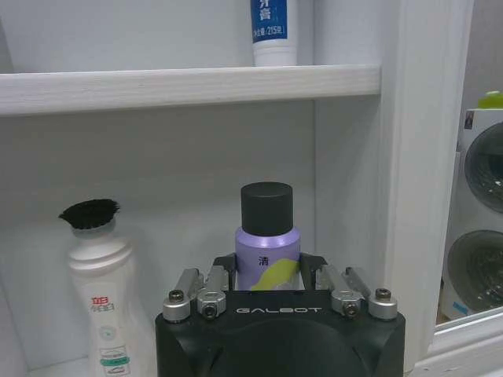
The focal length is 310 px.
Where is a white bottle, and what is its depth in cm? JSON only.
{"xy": [275, 17], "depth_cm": 21.5}
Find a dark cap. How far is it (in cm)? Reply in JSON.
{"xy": [266, 200], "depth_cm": 18.3}
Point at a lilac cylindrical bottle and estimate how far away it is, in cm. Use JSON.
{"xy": [268, 239], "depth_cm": 18.8}
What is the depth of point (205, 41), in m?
0.233
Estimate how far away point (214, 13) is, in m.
0.227
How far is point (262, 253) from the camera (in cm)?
18.7
